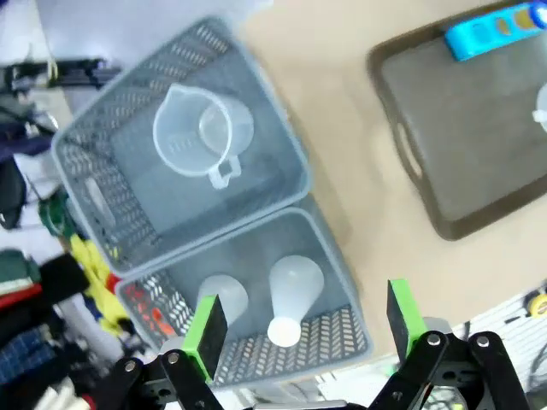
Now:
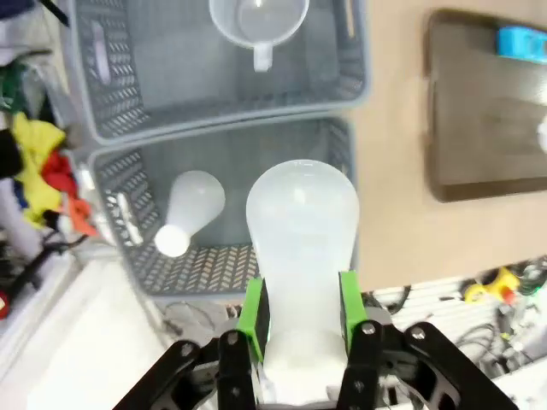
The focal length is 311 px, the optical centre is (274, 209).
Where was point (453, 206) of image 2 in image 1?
[470, 238]
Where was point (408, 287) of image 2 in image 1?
[468, 322]
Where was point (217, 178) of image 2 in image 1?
[234, 277]
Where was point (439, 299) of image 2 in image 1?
[505, 322]
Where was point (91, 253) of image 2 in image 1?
hidden
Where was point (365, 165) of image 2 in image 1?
[364, 229]
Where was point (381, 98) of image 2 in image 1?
[356, 161]
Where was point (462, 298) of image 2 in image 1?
[528, 314]
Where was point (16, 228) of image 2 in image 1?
[96, 336]
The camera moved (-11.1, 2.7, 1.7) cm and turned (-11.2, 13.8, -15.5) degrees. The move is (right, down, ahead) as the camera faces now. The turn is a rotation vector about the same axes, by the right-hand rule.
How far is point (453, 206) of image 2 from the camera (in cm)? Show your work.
Same point in image 1: (470, 238)
Lens distortion: too large to triangulate
Depth ≈ 46.6 cm
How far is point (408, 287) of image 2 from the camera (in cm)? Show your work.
Same point in image 1: (468, 322)
Lens distortion: too large to triangulate
Depth ≈ 70.7 cm
